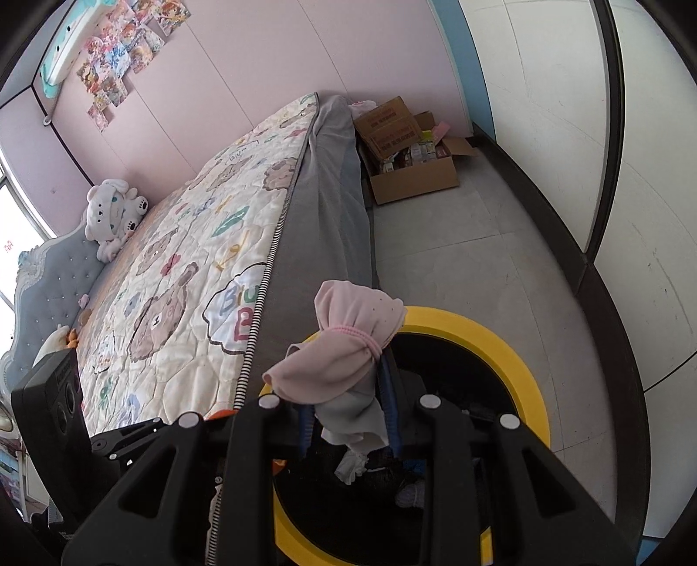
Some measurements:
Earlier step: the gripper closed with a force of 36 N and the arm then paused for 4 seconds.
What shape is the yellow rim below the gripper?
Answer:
The yellow rim is round, like a ring.
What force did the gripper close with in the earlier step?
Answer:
The gripper closed with a force of 36 N.
distance camera the box at pixel (410,170)
In mm, please. Return JSON.
Answer:
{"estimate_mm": 1191}
I want to know how far pixel (348,191) is from the camera. In mm, please. Return JSON.
Answer:
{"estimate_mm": 743}
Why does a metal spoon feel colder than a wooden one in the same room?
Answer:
Metal conducts heat away from your hand faster than wood does.
Which sits in front relative to the camera, pixel (227,212) or the cloth at pixel (344,352)? Return JSON.
Answer:
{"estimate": "cloth at pixel (344,352)"}
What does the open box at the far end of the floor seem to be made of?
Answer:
It seems to be made of brown cardboard.
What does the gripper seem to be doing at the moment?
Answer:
It seems to be holding a bundled pink and grey fabric item over a black container with a yellow rim.
